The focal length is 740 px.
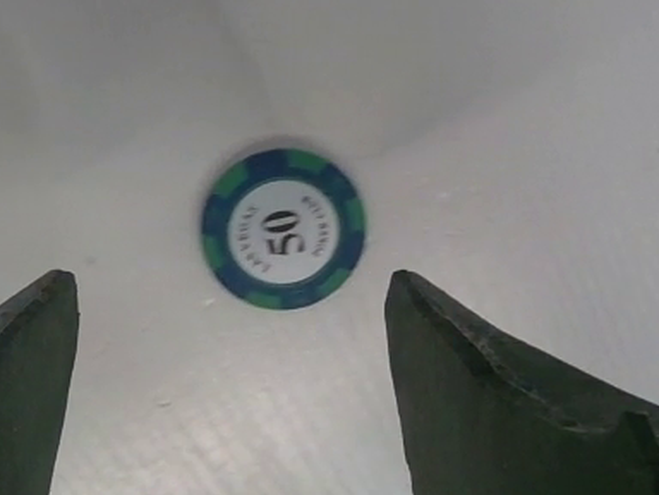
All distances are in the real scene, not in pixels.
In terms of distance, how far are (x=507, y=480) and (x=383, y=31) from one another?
4.40 inches

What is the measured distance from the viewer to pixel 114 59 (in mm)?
162

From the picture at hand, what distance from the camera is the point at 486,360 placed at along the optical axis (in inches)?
3.98

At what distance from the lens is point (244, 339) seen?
19.0 centimetres

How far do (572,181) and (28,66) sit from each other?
0.134 meters

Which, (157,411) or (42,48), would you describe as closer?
(42,48)

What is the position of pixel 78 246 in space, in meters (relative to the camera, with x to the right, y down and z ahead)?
(-0.061, 0.000, 0.174)

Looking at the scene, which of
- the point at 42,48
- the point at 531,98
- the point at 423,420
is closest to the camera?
the point at 423,420

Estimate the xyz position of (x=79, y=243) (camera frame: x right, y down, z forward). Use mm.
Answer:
(-61, -1, 174)

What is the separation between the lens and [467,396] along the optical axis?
0.335 feet

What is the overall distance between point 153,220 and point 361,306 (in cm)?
5.7

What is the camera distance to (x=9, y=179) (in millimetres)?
166

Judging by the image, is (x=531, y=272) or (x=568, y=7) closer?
(x=568, y=7)

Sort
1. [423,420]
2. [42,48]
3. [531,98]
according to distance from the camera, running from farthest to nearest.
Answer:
[531,98]
[42,48]
[423,420]

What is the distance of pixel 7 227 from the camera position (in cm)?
17.0

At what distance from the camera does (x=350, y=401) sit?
0.201m

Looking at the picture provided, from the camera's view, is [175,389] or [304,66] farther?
[175,389]

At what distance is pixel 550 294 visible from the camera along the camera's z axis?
20.0 centimetres

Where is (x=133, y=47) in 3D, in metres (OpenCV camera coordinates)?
(-0.045, -0.045, 0.162)

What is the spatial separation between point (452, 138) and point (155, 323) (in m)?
0.086

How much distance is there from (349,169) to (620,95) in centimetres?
6.8

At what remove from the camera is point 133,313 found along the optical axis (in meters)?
0.182
